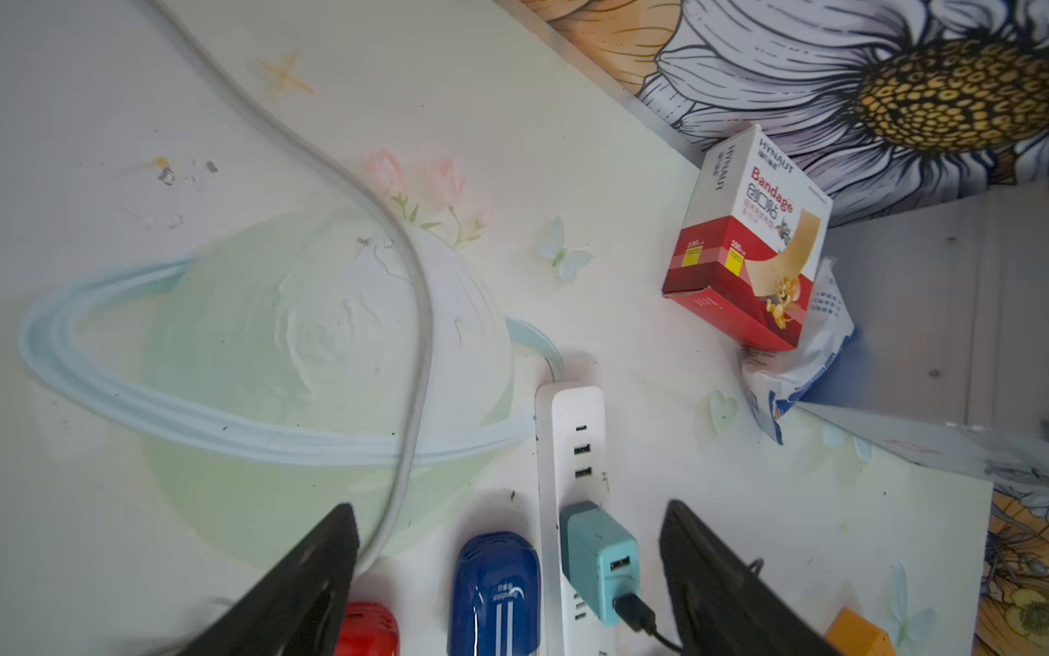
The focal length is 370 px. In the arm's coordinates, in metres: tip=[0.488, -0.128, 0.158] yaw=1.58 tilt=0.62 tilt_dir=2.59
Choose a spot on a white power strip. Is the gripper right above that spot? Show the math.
White power strip: pixel (570, 406)
Where the gripper would land: (431, 414)
Offset right in the image ≈ 0.085 m
Offset up in the image ≈ 0.003 m
Image right, in the arm's axes = (cos(yaw), sin(yaw)) = (cos(1.58), sin(1.58)) = (-0.009, 1.000)
Image up, in the arm's axes = (-sin(yaw), cos(yaw)) = (-1.000, -0.009)
Move = offset right × image right + offset up × image up = 0.085 × (-0.009, 1.000) + 0.003 × (-1.000, -0.009) = (-0.004, 0.085) m
Target = tip + move = (0.488, -0.128) + (-0.004, 0.085) = (0.484, -0.043) m
Distance to move = √((-0.004)² + 0.085²) = 0.085 m
Lined up (within 0.02 m)? 0.085 ≥ 0.02, so no
